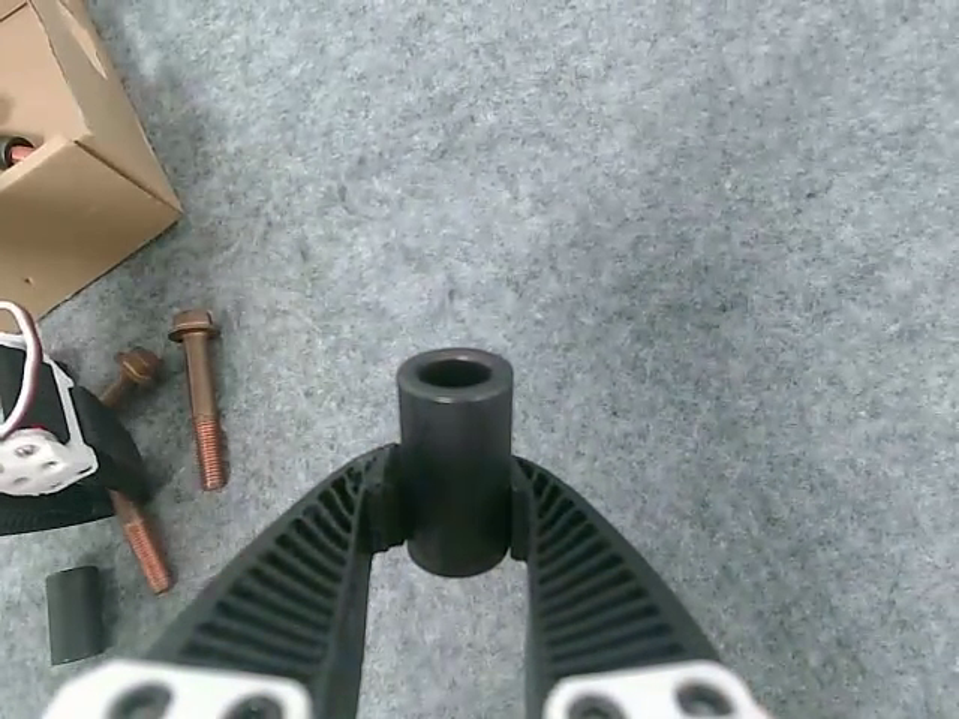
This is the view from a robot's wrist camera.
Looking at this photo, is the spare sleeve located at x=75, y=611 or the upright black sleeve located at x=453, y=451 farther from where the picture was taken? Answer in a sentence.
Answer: Of the spare sleeve located at x=75, y=611 and the upright black sleeve located at x=453, y=451, the one farther from the camera is the spare sleeve.
